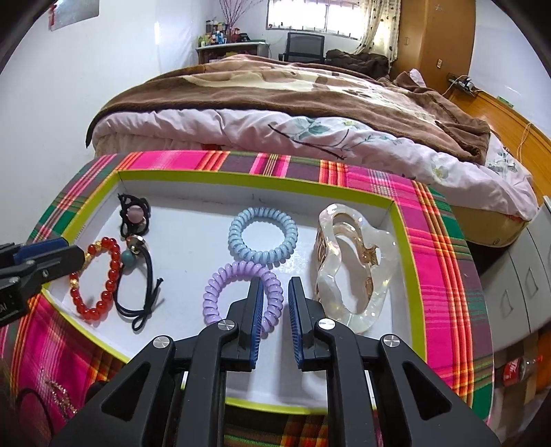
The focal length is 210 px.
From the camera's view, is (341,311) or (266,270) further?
(266,270)

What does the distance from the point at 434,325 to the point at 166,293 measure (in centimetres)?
20.6

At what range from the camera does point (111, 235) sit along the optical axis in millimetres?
163

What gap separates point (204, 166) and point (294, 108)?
0.40m

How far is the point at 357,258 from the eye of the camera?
0.520 feet

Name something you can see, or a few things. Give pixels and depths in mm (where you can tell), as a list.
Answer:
- blue spiral hair tie (263, 235)
- shallow white tray (401, 241): 138 mm
- purple spiral hair tie (238, 292)
- pink bead (133, 214): 154 mm
- red bead bracelet (111, 272)

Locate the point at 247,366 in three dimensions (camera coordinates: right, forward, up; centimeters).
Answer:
(-0.9, 6.4, -4.8)

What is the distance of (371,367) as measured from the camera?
6.2 centimetres

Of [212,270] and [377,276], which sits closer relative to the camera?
[377,276]

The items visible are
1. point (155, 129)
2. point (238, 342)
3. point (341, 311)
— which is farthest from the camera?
point (155, 129)

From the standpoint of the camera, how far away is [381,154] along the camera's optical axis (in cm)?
42.9

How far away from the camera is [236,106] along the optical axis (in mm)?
504

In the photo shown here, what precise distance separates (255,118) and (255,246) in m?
0.42

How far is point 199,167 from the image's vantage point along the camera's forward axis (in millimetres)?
236

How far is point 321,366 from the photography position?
6.5 centimetres

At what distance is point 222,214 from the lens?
0.18 meters

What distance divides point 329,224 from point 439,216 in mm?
178

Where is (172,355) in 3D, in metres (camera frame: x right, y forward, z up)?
(-0.037, 0.060, -0.045)
